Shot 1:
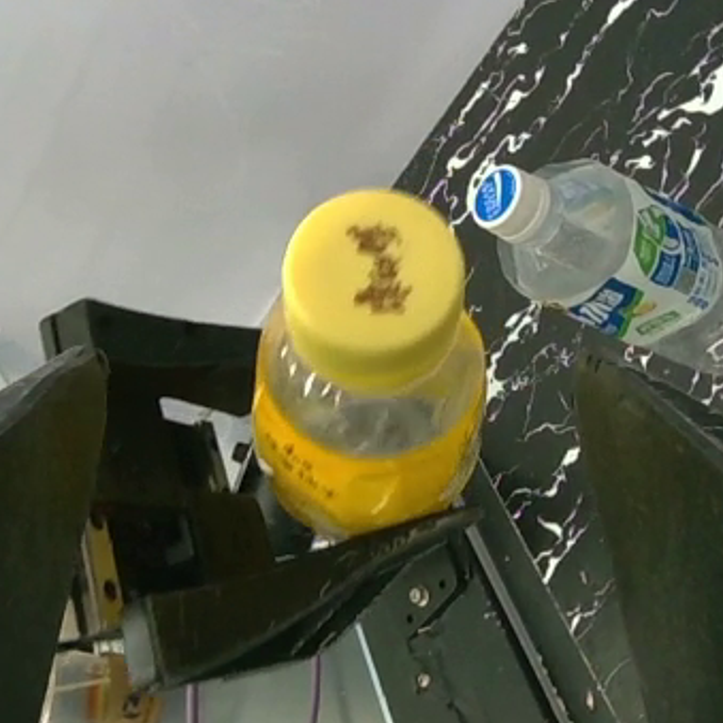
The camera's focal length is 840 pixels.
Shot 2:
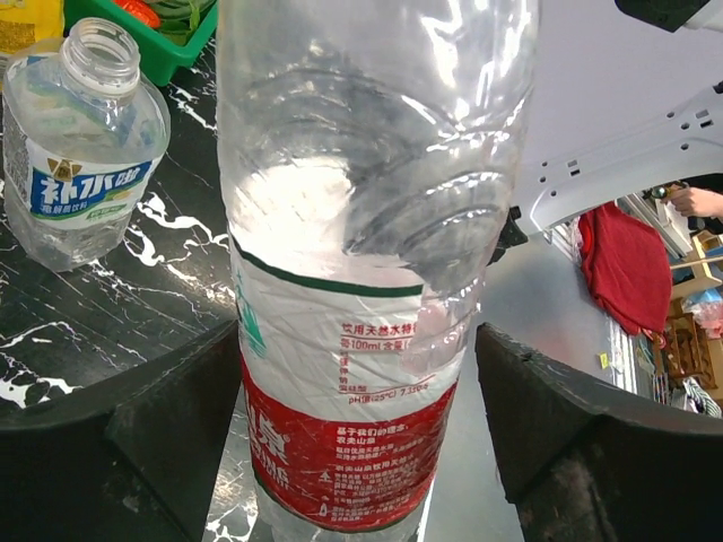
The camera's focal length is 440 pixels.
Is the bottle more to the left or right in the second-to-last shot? right
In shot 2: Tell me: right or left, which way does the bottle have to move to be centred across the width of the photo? right
